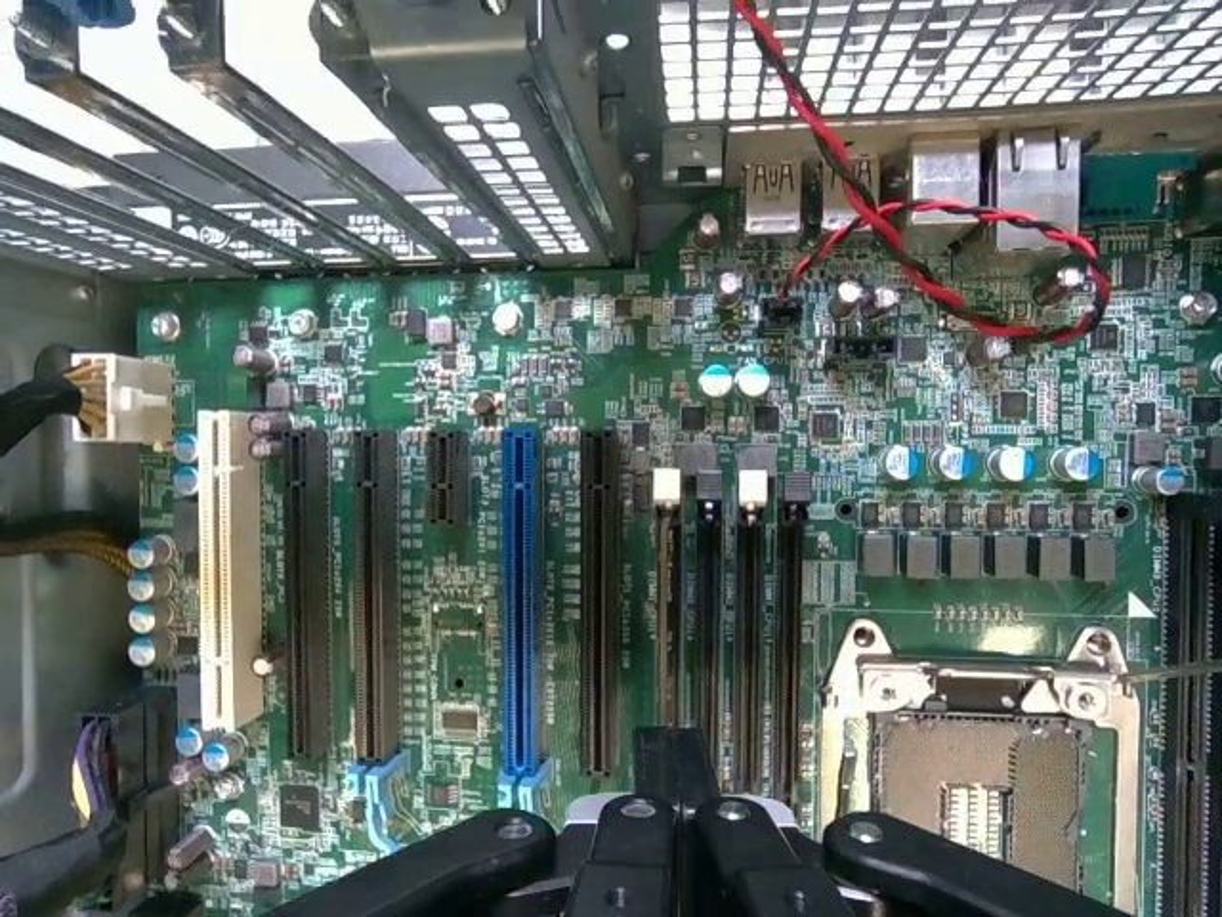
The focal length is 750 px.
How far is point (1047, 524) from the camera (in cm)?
18.5
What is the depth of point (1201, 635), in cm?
18.0
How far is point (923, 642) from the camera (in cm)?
19.1
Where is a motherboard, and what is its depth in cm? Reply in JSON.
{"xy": [493, 520], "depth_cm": 20.5}
